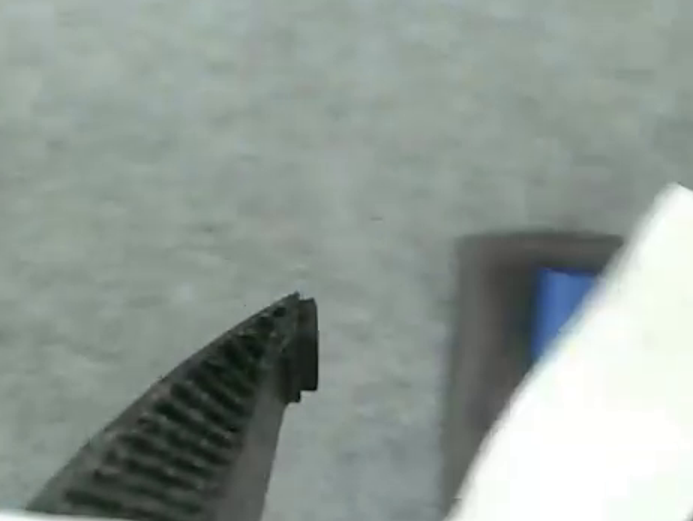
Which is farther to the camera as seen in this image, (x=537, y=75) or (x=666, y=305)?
(x=537, y=75)

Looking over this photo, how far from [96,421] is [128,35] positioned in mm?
143

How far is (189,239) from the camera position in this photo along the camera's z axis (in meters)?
0.256

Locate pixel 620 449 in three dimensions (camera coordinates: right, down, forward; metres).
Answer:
(0.084, 0.058, 0.211)

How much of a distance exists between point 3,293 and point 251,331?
6.86 inches

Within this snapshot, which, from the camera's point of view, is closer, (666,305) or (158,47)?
(666,305)

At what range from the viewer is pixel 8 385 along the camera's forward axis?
256 millimetres

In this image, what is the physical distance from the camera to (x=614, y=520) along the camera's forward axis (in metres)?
0.208

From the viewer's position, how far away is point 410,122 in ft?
0.846

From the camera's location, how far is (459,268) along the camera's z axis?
259 mm

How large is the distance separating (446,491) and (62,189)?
0.183 metres

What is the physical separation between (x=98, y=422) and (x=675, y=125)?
9.73 inches

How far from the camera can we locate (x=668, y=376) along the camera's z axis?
0.699 ft

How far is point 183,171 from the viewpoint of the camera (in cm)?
25.5

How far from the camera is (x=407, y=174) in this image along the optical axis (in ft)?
0.849

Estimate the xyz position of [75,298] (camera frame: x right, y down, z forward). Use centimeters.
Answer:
(-10.0, 1.4, 25.5)

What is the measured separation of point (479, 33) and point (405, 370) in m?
0.132

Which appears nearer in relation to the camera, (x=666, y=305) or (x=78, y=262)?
(x=666, y=305)

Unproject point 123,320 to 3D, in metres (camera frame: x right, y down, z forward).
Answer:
(-0.083, 0.022, 0.257)

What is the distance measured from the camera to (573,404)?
0.701 feet

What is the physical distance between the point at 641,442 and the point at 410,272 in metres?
0.097
